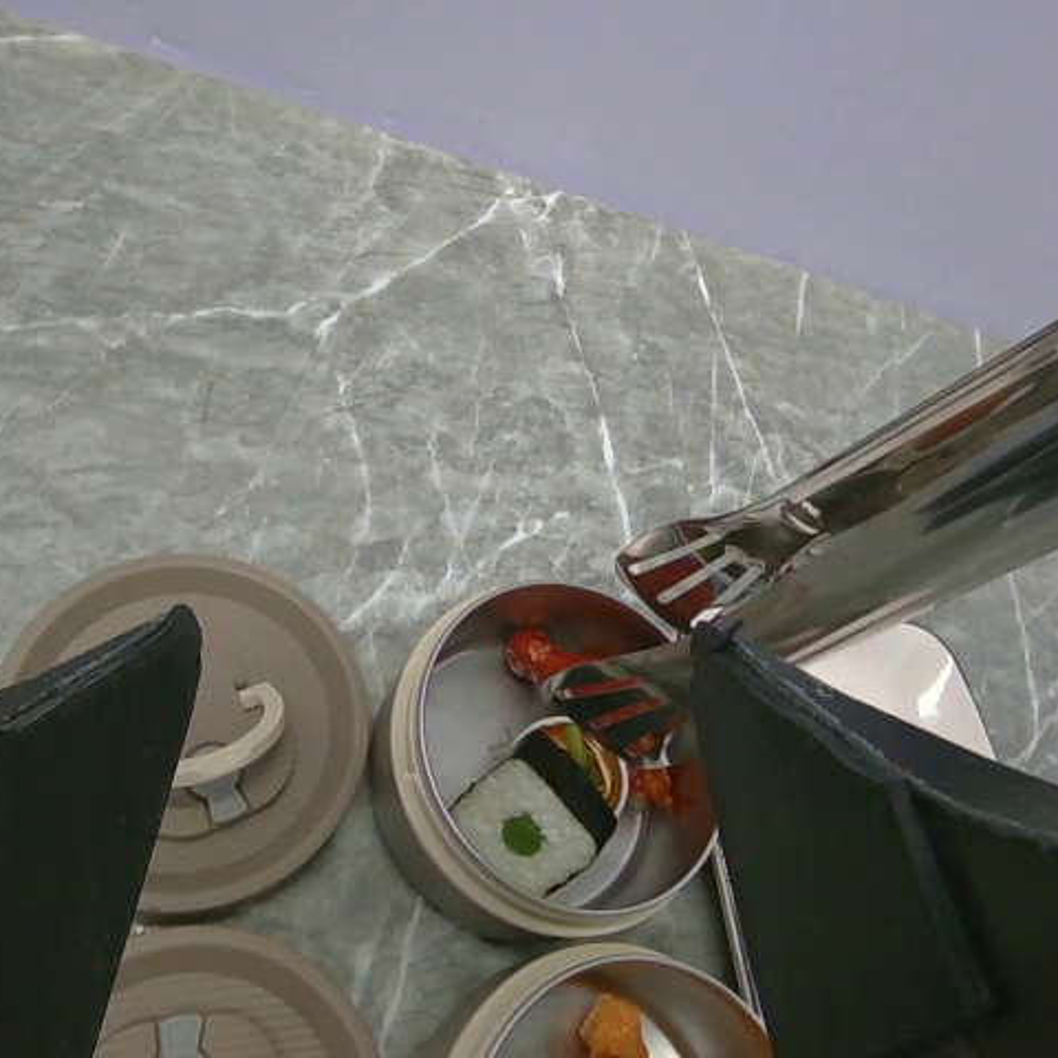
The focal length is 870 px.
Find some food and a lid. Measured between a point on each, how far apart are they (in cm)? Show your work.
Food: pixel (613, 1023), depth ≈ 26.7 cm
Lid: pixel (281, 706), depth ≈ 27.4 cm
Offset in the image plane ≈ 14.4 cm
Depth offset = 27.4 - 26.7 = 0.7 cm
Total distance = √(offset in the image plane² + depth offset²) = √(14.4² + 0.7²) = 14.4 cm
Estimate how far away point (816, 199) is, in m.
0.525
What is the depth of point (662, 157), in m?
0.500
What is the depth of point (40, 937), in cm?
9.8
